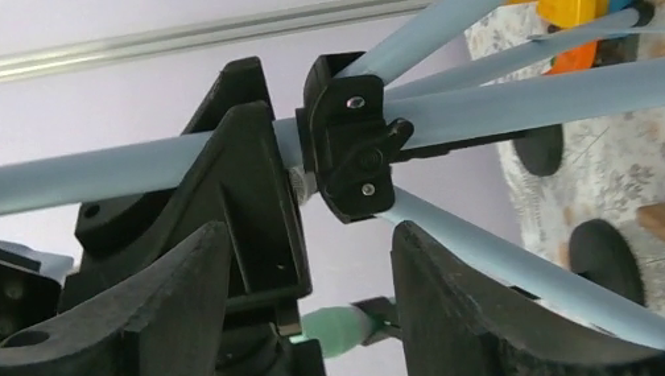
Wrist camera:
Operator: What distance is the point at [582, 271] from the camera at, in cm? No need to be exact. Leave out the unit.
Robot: 57
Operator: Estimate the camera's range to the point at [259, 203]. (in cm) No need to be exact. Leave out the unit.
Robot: 20
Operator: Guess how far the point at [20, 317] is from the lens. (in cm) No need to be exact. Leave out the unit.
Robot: 25
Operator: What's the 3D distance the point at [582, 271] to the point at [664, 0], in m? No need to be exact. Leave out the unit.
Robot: 0.27
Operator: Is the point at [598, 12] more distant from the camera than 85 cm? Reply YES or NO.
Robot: NO
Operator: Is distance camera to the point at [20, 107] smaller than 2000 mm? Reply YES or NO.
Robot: YES
